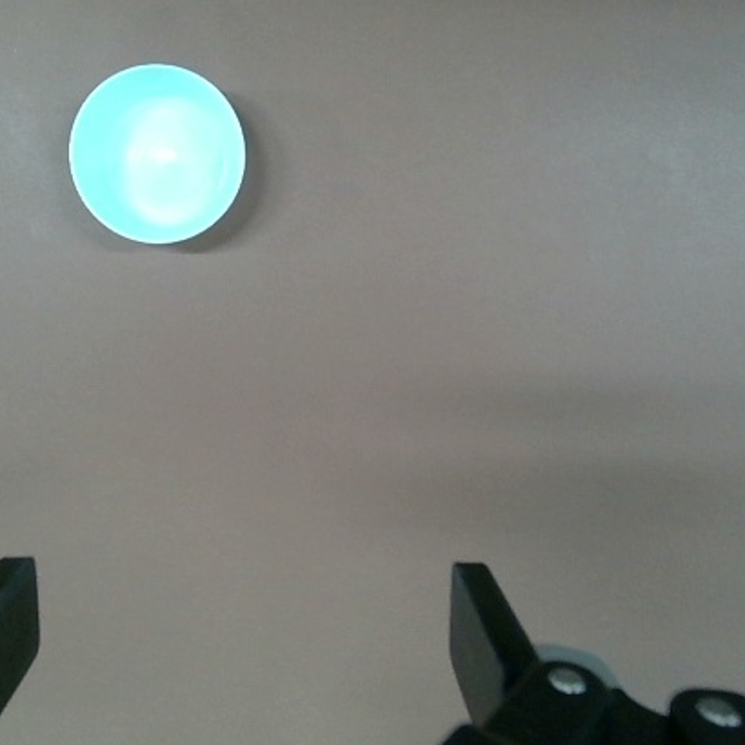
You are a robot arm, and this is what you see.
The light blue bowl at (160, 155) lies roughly 403 millimetres from the fingertips.
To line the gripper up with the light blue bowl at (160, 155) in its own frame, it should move 85 millimetres left and 140 millimetres up.
